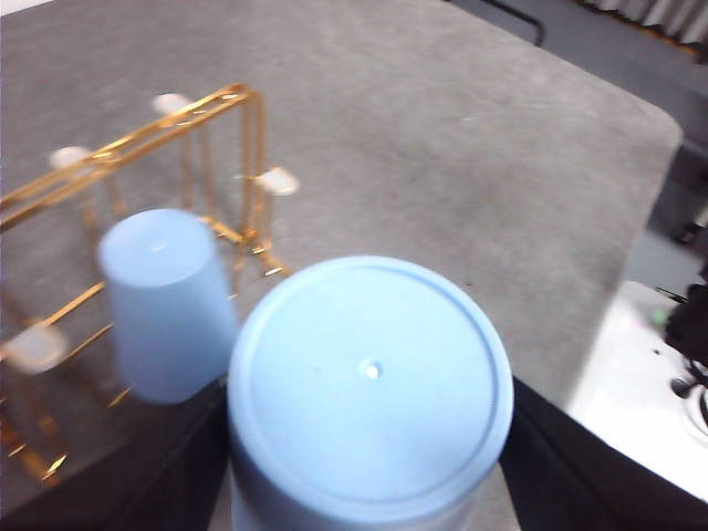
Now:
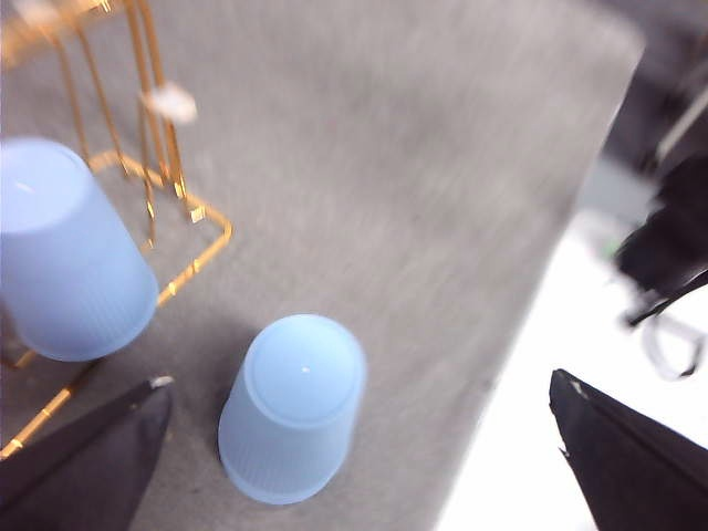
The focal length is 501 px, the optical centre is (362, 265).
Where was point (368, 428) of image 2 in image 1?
hidden
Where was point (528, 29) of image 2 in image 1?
[572, 111]
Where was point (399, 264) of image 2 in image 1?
hidden
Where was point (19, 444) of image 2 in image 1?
hidden
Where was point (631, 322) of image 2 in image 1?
[677, 392]
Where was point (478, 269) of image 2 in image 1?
[529, 333]
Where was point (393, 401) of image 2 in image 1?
hidden
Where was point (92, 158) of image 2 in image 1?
hidden
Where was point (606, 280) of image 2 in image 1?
[652, 349]
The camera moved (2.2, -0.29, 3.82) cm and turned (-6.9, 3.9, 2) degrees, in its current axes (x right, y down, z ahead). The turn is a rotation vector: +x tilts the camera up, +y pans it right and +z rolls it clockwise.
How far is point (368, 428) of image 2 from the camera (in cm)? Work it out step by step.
Same point in image 1: hidden, so can't triangulate
Depth ≈ 35.3 cm
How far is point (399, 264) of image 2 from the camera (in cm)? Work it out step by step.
Same point in image 1: hidden, so can't triangulate
Depth ≈ 43.4 cm
